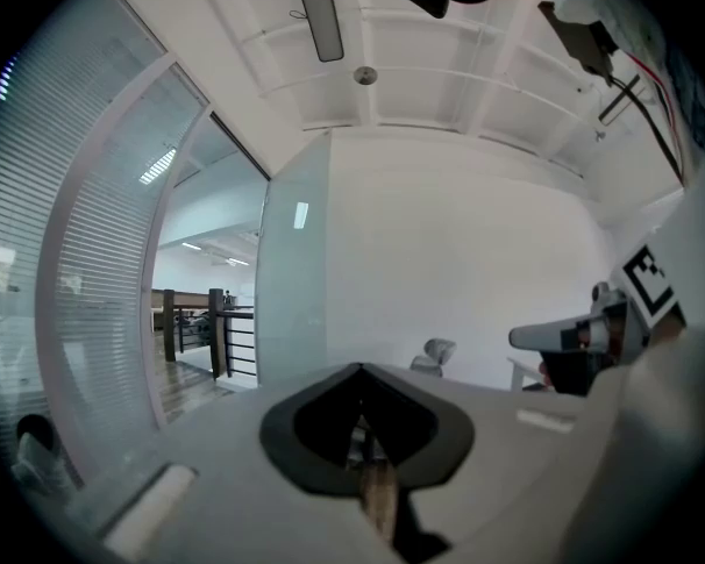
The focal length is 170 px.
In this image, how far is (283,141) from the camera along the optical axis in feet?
4.893

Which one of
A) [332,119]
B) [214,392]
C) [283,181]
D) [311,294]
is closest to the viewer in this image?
[311,294]

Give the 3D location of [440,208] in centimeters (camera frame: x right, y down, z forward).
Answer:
(84.5, -70.2, 150.2)

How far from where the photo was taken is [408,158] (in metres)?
1.631

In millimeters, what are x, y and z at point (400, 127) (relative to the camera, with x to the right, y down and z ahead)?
(615, -1963, 1731)

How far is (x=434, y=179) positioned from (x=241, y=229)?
2.398 meters

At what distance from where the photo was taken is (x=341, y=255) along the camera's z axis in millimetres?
1543

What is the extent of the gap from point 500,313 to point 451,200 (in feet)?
3.843

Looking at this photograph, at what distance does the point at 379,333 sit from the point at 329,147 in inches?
54.90

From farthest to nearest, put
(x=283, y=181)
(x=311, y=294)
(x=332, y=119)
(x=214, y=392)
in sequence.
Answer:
(x=332, y=119) → (x=214, y=392) → (x=283, y=181) → (x=311, y=294)

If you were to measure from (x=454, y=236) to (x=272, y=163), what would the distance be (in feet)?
5.992

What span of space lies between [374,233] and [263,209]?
39.94 inches

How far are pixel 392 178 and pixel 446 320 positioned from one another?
4.779ft

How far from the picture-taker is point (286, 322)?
39.10 inches

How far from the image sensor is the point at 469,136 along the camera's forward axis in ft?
5.309

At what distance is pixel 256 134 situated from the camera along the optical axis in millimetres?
1060

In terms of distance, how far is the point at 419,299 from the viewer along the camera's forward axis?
1.411 metres

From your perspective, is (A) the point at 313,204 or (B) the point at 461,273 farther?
(B) the point at 461,273

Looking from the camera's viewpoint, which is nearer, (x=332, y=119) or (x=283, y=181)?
(x=283, y=181)

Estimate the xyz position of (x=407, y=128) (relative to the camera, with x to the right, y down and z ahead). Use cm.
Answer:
(70.1, -194.1, 171.8)

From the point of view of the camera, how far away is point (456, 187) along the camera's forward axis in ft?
4.971

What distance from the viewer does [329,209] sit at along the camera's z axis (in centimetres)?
162.3

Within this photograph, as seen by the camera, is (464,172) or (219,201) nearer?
(464,172)
